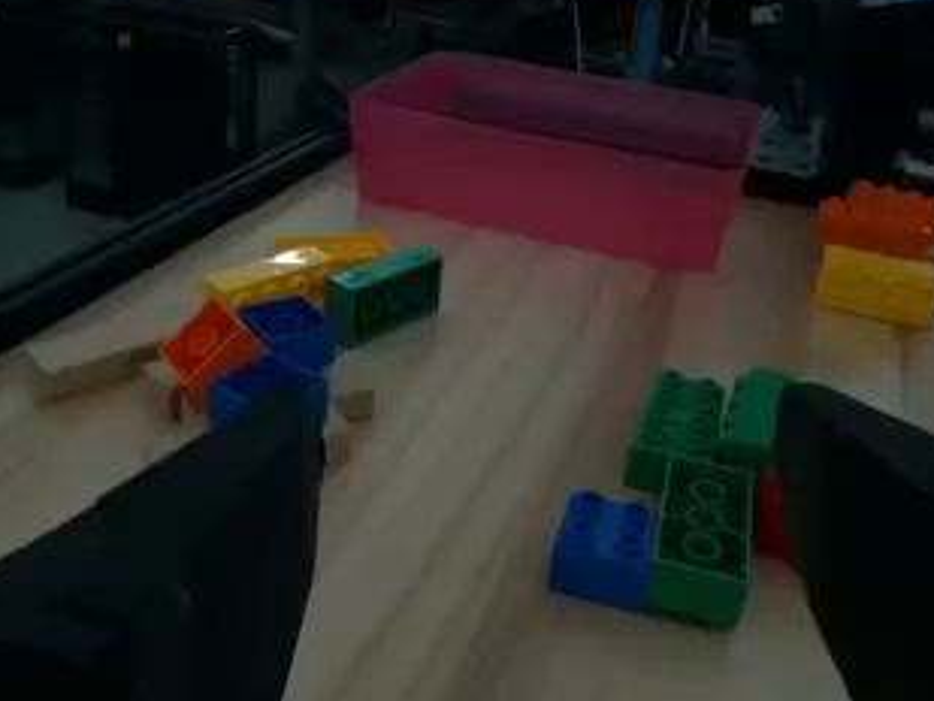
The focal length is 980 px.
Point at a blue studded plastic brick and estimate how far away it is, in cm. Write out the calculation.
Position in the image: (606, 539)
Edges: (594, 599), (618, 502)
Size in pixels = sqrt((618 - 594)^2 + (599 - 502)^2) = 100 px
Physical size ≈ 3.4 cm
Depth = focal length * physical size / size in pixels = 980 * 3.4 / 100 = 33.3 cm
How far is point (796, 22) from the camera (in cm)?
55.5
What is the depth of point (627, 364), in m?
0.484
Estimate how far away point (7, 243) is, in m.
2.429
